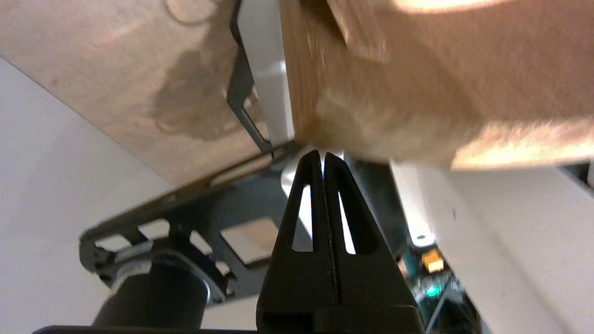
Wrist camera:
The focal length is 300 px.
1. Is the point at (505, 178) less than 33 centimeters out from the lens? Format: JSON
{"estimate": true}
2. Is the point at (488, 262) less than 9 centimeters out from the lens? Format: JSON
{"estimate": false}
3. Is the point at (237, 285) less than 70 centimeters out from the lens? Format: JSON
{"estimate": true}
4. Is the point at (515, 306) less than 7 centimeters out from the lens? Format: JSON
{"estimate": false}
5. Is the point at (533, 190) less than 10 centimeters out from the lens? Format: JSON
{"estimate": false}
